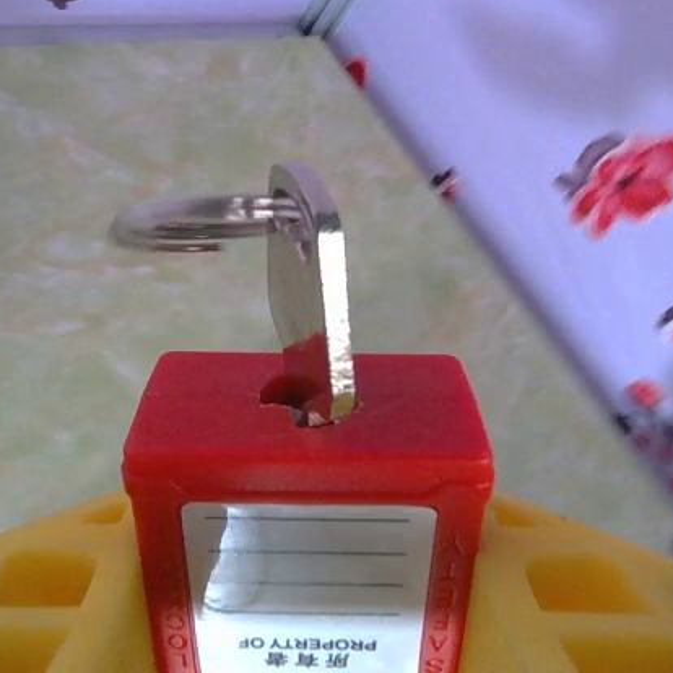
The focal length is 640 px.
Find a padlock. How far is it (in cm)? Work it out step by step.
Position in the image: (308, 498)
Edge pixels: (130, 428), (478, 414)
Size in the image = √((478 − 130)² + (428 − 414)²) = 348 px
Actual size ≈ 3.8 cm
Depth = focal length × actual size / size in the image = 640 × 3.8 / 348 = 7.0 cm
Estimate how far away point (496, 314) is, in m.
0.607
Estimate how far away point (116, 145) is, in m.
0.489
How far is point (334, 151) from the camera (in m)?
0.620
